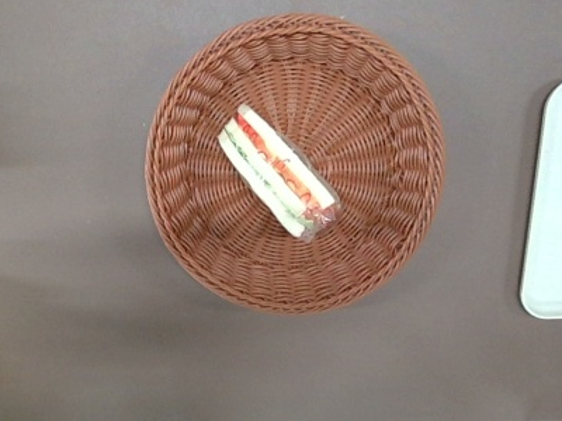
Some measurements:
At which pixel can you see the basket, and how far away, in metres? (215, 225), 0.594 m
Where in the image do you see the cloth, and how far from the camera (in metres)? no cloth in this image
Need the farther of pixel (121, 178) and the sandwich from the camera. pixel (121, 178)
